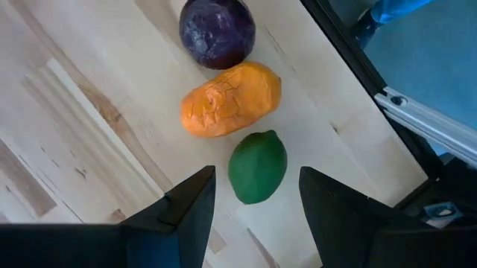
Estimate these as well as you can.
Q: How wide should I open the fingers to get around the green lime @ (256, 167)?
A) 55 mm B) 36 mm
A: A)
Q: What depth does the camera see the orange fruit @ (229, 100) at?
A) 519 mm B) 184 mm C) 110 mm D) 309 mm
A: B)
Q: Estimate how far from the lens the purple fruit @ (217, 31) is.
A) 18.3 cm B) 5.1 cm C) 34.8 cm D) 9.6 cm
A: A)
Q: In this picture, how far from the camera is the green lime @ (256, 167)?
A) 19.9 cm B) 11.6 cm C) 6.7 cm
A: A)
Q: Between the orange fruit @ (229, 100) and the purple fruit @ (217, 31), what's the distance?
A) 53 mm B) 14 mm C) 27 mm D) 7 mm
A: A)
